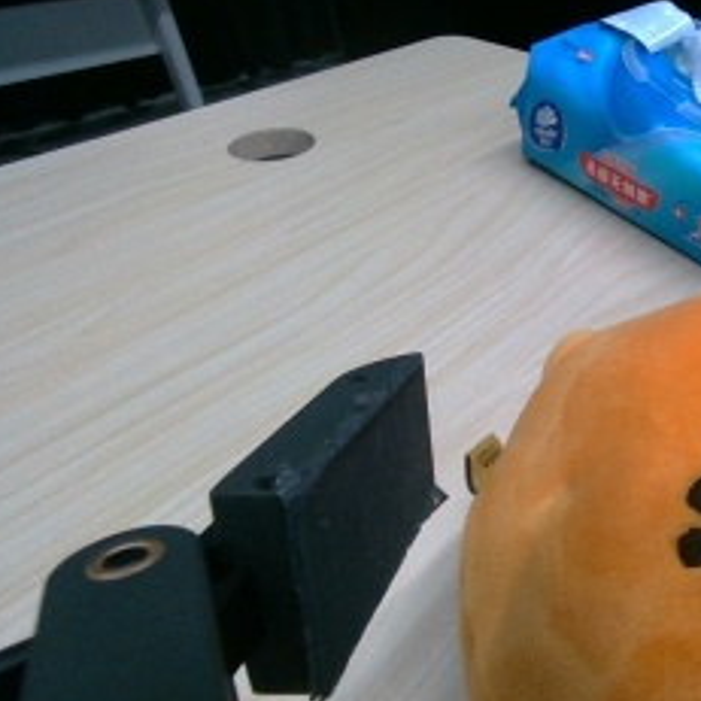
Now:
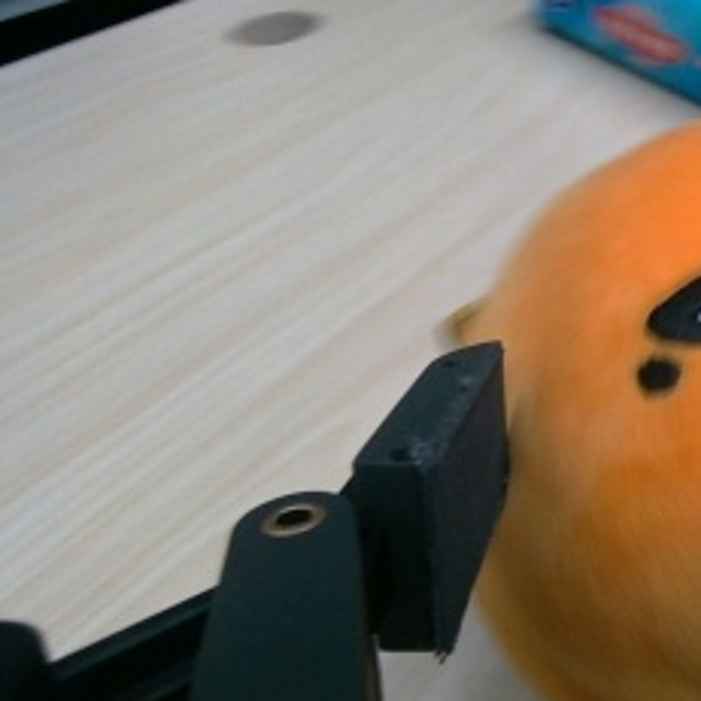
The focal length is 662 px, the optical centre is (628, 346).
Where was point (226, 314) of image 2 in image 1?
[209, 435]
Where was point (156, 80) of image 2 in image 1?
[155, 188]
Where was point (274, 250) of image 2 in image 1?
[261, 371]
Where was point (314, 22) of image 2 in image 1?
[312, 140]
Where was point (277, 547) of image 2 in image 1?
on the gripper
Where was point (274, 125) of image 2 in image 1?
[268, 242]
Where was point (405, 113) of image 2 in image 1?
[395, 238]
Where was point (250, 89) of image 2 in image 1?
[247, 203]
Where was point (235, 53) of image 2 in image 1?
[234, 166]
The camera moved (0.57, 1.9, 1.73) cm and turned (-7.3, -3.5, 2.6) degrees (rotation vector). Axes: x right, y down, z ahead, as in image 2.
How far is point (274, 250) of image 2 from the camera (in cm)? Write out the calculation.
Same point in image 1: (261, 371)
Lens distortion: small
Without the rotation = (261, 371) rotated by (7.3, 3.5, -2.6) degrees = (311, 302)
Shift in y = 302 - 250 = 52 px
Pixels from centre = 302 - 346 = -44 px
Depth = (focal length * move down - pixels from centre * move ahead) / shift = (662 * 1.9 - (-44) * 1.73) / 52 = (1257.8 - (-76.12)) / 52 = 1333.92 / 52 = 25.7 cm
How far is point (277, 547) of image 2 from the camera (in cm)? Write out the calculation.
Same point in image 1: it moves with the camera, so can't triangulate
Estimated depth: about 5.9 cm
